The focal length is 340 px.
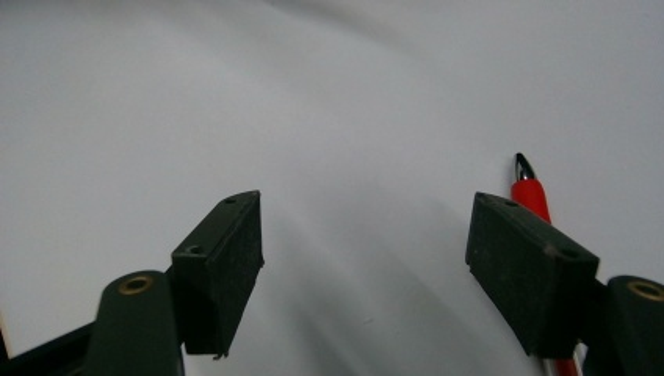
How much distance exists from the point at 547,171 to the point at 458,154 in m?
0.037

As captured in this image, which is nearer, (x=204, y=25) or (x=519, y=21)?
(x=519, y=21)

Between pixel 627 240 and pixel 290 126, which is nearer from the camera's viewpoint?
pixel 627 240

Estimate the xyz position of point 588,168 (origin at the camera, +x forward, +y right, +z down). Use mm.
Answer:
(143, 109, -8)

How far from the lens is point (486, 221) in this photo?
0.086 m

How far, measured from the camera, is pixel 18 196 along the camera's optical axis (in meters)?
0.157

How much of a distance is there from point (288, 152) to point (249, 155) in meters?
0.019

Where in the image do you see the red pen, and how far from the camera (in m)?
[528, 191], 0.129 m

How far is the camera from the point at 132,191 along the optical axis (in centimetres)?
15.4

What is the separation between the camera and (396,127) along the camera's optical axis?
16.3cm

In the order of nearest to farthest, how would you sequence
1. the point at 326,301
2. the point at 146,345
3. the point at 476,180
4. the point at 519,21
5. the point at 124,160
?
the point at 146,345, the point at 326,301, the point at 476,180, the point at 124,160, the point at 519,21

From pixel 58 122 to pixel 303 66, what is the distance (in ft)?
0.448

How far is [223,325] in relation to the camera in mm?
68

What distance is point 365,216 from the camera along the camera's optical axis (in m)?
0.138

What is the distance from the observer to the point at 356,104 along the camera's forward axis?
0.571 ft

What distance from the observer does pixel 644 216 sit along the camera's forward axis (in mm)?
129

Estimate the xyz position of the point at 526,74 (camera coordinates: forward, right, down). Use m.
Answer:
(0.177, 0.103, -0.059)

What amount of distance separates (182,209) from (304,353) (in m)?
0.079
